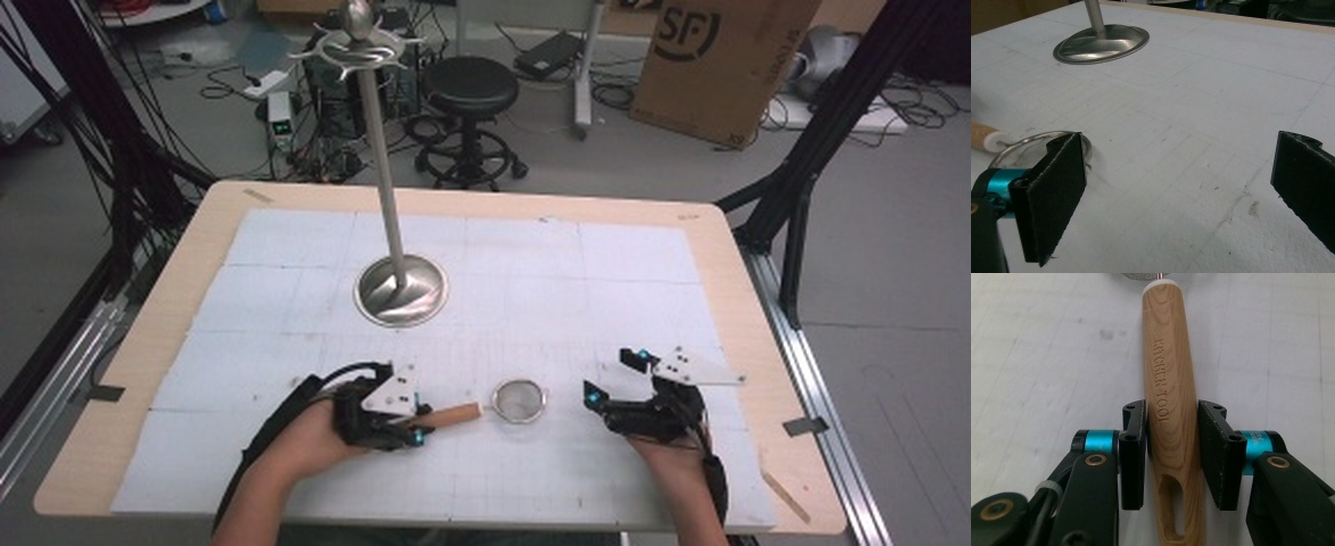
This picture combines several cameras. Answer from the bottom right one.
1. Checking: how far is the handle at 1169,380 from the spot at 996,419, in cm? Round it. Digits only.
10
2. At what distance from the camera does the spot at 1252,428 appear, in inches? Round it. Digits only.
4
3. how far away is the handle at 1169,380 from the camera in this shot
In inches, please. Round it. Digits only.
4
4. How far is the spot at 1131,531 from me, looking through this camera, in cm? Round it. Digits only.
10
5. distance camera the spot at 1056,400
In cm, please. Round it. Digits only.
13
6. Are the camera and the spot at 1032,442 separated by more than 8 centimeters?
Yes
